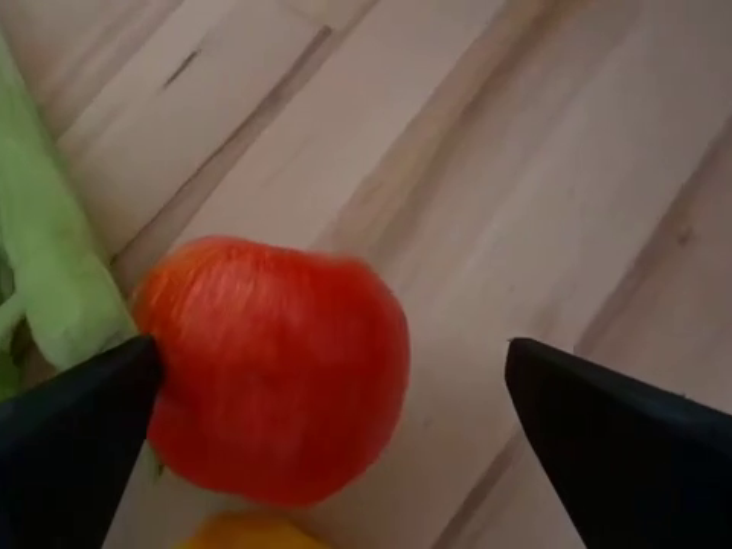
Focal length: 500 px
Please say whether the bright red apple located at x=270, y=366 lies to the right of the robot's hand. no
